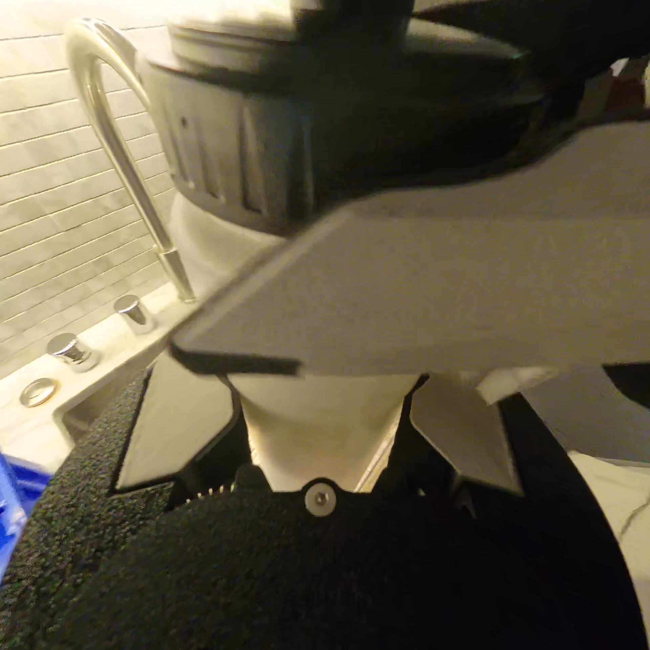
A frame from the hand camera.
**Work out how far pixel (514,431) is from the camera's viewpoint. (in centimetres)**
6.9

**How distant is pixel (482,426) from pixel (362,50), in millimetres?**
78

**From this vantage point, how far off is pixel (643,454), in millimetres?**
1044

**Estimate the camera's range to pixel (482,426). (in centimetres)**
7.0

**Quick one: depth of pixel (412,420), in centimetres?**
7.2

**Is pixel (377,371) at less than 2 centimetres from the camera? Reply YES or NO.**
NO

